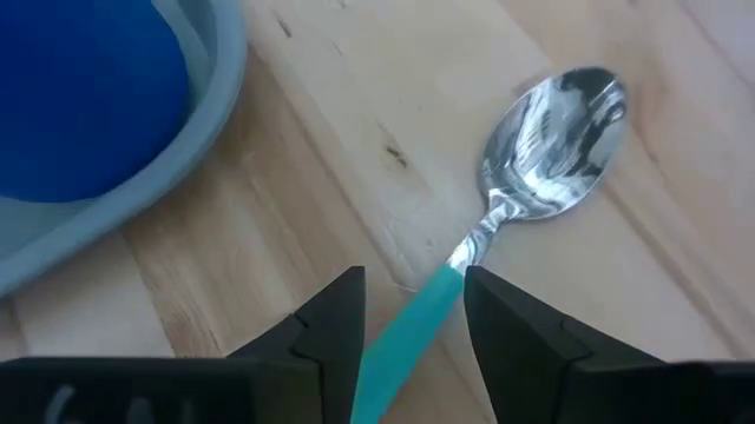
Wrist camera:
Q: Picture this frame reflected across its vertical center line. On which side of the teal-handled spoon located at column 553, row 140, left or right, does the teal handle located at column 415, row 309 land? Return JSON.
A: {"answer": "right"}
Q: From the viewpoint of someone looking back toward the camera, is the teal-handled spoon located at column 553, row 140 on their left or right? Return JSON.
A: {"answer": "left"}
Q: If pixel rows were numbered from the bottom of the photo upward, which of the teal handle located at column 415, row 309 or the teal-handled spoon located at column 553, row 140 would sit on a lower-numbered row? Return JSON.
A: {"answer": "the teal handle"}
